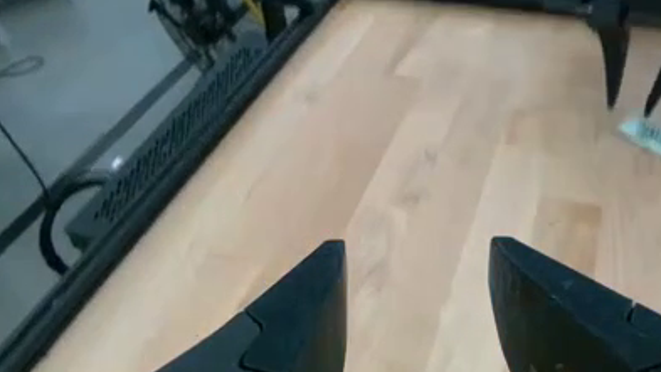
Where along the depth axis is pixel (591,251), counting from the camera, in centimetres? Roughly 39.1 cm.
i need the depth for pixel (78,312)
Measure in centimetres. Roughly 41.7 cm.
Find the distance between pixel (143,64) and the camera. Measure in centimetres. Roughly 237.1 cm.
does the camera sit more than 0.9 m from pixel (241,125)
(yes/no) No.
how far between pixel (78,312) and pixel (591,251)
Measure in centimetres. Roughly 38.1 cm.
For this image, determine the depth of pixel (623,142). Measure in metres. Roughly 0.462 m.
